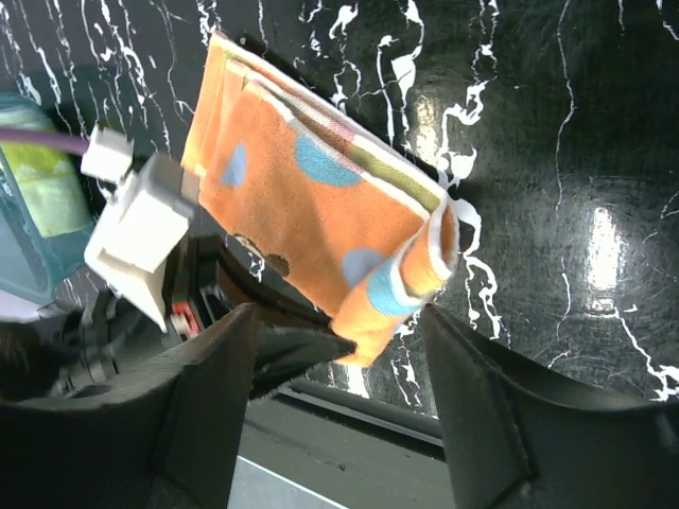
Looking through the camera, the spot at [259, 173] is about 29.9 cm away.
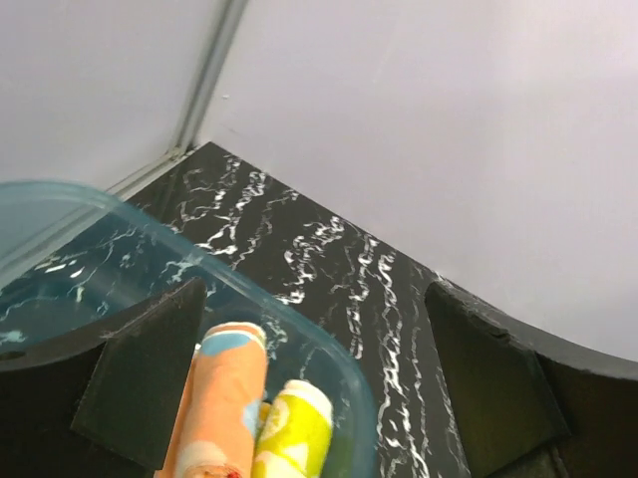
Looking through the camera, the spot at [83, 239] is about 36.8 cm away.
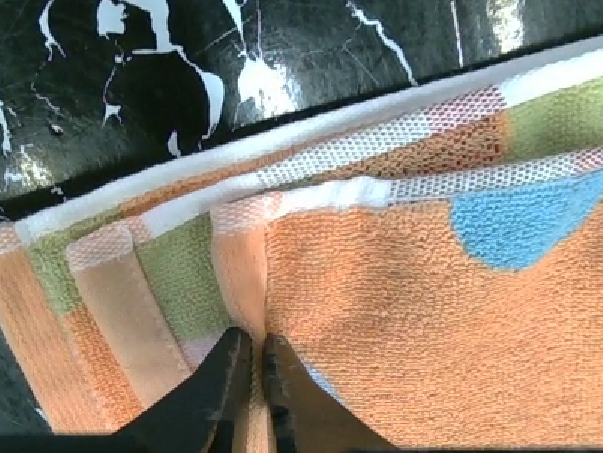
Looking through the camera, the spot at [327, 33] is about 13.9 cm away.
